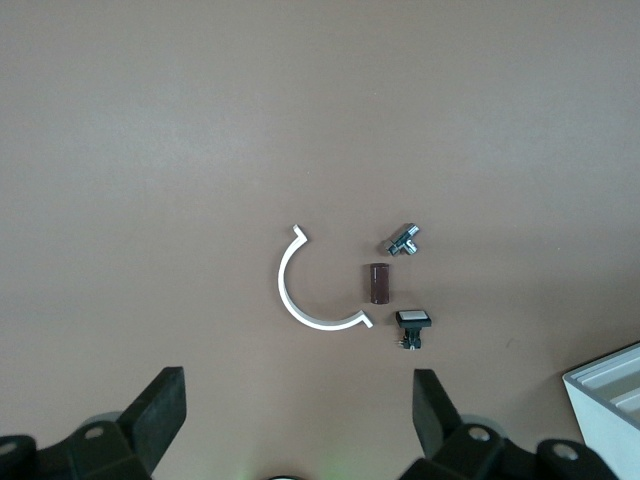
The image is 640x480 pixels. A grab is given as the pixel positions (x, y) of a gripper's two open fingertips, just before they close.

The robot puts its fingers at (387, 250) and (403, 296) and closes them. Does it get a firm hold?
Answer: No

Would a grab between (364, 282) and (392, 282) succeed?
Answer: Yes

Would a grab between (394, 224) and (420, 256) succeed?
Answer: Yes

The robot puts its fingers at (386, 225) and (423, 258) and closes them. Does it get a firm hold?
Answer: Yes

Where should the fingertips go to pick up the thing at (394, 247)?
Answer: [[393, 229], [416, 255]]

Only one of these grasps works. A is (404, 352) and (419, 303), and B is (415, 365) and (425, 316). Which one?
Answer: A

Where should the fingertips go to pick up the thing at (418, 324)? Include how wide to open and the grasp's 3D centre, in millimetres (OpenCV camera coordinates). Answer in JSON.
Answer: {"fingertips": [[392, 342], [433, 313]], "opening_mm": 81, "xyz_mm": [146, 137, 632]}

